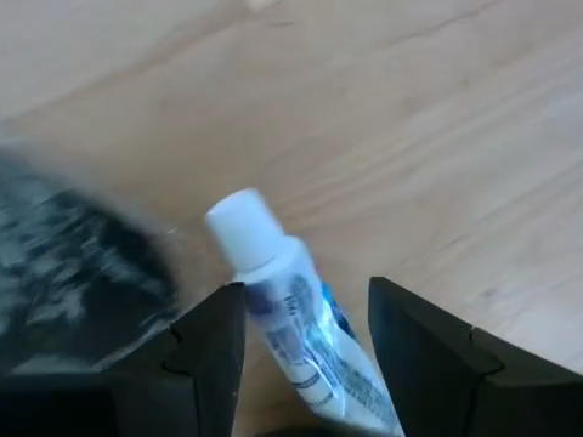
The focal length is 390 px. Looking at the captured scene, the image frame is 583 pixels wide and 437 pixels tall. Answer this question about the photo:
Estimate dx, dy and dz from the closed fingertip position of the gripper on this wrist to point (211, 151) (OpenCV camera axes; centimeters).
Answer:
(-3.1, -4.3, 2.3)

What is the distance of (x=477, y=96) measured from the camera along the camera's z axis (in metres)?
0.150

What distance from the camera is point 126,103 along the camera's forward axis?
0.122 meters

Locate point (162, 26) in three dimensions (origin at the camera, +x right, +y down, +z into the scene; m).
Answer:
(-0.040, -0.059, 0.118)

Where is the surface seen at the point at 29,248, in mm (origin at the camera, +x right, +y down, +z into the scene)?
(-82, 9, 118)

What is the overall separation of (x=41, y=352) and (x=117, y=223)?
0.054 m

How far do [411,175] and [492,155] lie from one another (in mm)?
35

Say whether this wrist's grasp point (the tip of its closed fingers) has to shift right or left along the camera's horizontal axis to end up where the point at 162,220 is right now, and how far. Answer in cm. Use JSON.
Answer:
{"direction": "left", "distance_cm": 4.9}

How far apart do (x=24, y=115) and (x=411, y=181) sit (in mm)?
135

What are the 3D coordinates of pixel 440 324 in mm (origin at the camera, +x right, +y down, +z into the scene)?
(29, 21, 78)

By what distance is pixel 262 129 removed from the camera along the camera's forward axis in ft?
0.443

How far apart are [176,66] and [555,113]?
0.145 m

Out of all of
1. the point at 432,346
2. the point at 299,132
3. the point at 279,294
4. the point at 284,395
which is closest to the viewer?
the point at 432,346

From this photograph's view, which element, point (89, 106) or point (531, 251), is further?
point (531, 251)

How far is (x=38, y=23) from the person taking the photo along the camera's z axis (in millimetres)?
110

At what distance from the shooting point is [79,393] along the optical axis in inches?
1.36

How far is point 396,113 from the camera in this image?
145mm

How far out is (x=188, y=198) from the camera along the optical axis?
136mm

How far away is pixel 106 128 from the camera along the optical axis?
4.82 inches

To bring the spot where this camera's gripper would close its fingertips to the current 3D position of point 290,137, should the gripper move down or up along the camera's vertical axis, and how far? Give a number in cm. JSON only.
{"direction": "up", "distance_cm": 4.9}

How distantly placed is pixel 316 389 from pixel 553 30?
15.2 centimetres

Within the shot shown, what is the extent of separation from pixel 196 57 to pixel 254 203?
5.1 cm

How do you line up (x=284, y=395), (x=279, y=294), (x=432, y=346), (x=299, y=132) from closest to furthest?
(x=432, y=346) → (x=279, y=294) → (x=299, y=132) → (x=284, y=395)

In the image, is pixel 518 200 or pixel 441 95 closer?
pixel 441 95

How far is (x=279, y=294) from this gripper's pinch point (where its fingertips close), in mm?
7

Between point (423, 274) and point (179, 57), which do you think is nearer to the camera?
point (179, 57)

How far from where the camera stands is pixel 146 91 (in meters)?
0.123
